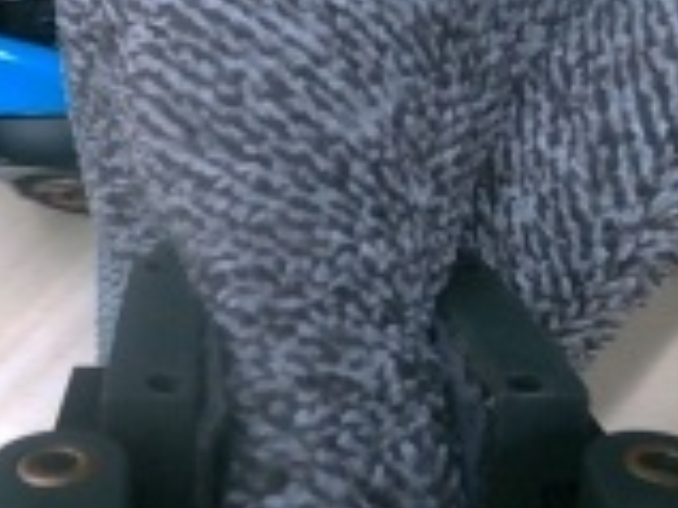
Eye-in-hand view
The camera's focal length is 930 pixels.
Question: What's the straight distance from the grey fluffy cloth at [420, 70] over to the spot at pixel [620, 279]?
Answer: Roughly 3.0 cm.

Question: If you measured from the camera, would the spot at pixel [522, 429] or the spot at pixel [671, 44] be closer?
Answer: The spot at pixel [522, 429].

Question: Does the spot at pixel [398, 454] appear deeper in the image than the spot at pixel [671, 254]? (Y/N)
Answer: N.

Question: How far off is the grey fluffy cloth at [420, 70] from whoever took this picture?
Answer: Roughly 8.8 cm.

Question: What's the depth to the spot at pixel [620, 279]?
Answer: Roughly 9.8 cm.

